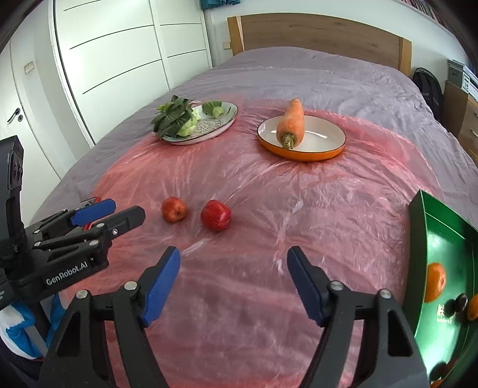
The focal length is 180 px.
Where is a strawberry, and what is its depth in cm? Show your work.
Position in the image: (214, 214)
Edge pixels: (203, 209), (229, 223)
Size in the image = sqrt((229 - 203)^2 + (223 - 209)^2) = 30 px
True size ≈ 3.4 cm
Distance = focal length * true size / size in the image = 180 * 3.4 / 30 = 20.4 cm
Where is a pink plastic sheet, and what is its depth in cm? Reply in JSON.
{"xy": [234, 323], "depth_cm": 13.4}
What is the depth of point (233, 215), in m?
0.217
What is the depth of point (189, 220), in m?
0.227
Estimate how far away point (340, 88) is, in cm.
53.3
